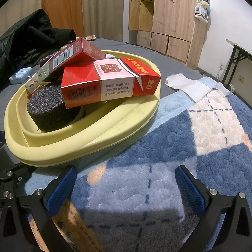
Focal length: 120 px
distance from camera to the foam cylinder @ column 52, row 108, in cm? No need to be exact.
I'd estimate 10cm.
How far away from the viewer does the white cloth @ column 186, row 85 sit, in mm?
The camera is 208mm from the white cloth @ column 186, row 85.
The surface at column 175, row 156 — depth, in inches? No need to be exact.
Close to 5in.
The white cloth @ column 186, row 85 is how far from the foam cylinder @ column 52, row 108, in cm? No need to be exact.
22cm
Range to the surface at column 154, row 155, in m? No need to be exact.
Roughly 0.12m.
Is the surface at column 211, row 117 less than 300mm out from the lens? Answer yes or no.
yes
